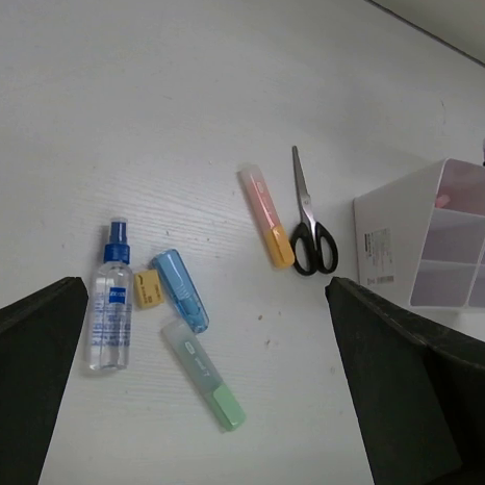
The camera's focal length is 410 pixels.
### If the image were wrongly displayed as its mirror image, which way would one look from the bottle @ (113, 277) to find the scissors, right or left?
left

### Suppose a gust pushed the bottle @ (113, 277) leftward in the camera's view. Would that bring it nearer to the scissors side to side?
no

